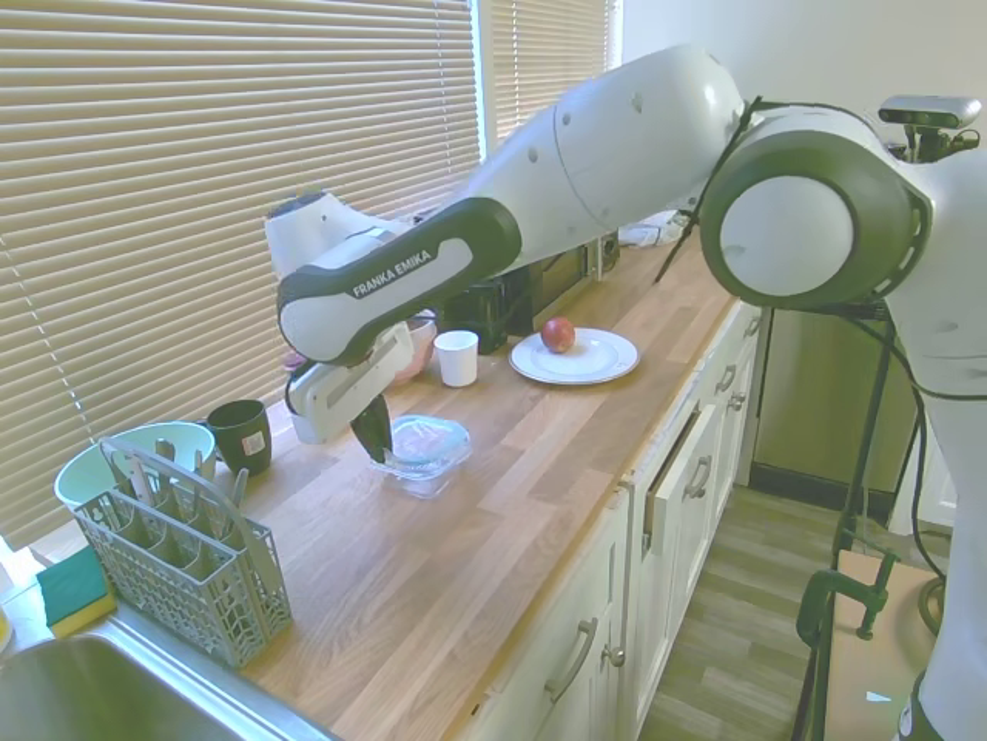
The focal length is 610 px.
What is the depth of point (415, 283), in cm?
49.2
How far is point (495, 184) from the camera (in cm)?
45.7
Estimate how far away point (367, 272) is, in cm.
50.0
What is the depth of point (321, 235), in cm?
61.6
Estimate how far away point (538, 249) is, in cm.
47.6
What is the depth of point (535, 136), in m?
0.452
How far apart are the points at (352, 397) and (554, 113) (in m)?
0.412
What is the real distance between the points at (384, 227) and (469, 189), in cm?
17.1
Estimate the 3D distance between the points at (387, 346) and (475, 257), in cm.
33.5
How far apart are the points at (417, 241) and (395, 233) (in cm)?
14.3
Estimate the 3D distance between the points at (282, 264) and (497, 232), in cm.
28.3
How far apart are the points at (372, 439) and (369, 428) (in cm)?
1.7
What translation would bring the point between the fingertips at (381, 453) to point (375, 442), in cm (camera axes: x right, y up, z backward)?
-0.2, 1.8, 3.2
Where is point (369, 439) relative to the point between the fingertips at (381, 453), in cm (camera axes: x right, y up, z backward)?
-1.0, 2.2, 3.4
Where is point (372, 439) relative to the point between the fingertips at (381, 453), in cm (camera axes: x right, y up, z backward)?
-0.5, 2.3, 3.8
